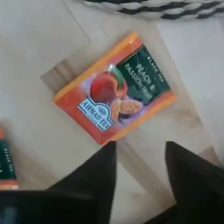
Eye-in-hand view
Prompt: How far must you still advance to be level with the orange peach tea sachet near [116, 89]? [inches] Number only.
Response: 2.3

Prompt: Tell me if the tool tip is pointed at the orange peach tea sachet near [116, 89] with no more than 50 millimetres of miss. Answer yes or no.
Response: yes

